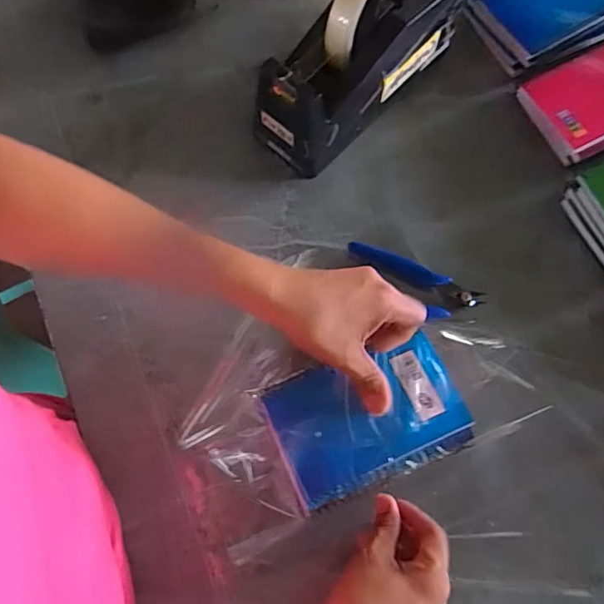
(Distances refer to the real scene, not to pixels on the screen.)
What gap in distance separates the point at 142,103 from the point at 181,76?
0.168 feet

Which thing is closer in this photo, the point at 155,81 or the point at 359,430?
the point at 359,430

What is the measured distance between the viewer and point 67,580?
25.4cm

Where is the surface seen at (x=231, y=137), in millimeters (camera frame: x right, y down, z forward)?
(-72, -159, 514)

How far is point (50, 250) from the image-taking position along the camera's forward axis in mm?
307

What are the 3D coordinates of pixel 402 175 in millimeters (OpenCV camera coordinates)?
(92, -116, 499)

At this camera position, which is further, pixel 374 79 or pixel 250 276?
pixel 374 79

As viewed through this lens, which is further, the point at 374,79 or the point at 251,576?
the point at 374,79

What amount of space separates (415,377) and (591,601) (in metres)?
0.21

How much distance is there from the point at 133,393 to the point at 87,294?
0.329ft

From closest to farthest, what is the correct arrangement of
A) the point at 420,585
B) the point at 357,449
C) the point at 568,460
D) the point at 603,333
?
1. the point at 420,585
2. the point at 357,449
3. the point at 568,460
4. the point at 603,333

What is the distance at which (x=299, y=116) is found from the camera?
1.407 ft

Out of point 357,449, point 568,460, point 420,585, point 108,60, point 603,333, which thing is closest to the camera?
point 420,585

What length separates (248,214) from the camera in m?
0.48

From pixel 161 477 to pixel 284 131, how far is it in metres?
0.31

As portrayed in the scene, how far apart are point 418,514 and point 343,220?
260mm

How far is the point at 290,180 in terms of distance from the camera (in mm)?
489

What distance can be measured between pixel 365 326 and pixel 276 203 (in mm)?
188

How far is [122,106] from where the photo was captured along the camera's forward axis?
52.0 cm

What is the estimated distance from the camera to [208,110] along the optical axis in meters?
0.53

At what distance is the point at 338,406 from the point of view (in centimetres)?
35.0

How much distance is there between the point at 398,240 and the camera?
0.47 m

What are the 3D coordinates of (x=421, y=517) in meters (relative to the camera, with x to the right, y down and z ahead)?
(0.083, 0.154, 0.352)
